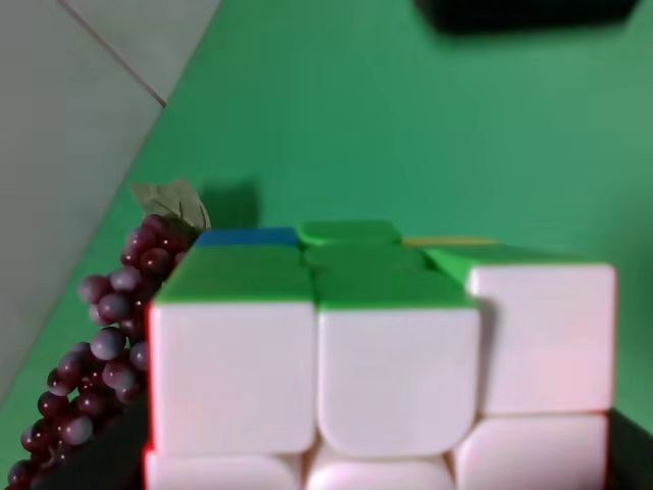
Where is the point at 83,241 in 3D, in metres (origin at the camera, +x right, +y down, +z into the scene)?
(-0.192, 0.000, 0.496)

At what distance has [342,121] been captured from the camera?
17.25 inches

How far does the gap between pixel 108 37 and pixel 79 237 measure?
0.506 ft

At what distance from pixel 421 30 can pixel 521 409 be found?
402mm

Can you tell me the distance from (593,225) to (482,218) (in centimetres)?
6.1

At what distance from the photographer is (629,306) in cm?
32.5

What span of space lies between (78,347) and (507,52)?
1.097 feet

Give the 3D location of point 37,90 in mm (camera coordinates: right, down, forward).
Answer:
(-200, -105, 434)

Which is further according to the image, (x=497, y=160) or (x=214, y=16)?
(x=214, y=16)

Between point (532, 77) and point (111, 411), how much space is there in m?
0.337

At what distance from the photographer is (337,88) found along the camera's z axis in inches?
17.75

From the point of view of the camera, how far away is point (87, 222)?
0.494 m

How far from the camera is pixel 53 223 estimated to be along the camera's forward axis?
0.474 m

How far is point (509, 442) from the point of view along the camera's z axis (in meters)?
0.079

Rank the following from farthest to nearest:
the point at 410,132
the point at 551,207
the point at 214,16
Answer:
the point at 214,16 → the point at 410,132 → the point at 551,207

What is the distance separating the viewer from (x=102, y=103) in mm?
475

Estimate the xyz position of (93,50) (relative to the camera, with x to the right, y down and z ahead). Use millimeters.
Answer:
(-169, -139, 455)

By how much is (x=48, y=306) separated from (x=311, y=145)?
244 mm

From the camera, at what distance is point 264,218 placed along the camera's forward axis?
434 millimetres

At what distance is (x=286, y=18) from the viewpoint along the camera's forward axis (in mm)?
499

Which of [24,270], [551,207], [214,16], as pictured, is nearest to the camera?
[551,207]

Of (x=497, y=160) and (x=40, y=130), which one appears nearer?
(x=497, y=160)

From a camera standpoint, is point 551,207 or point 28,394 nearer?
point 551,207
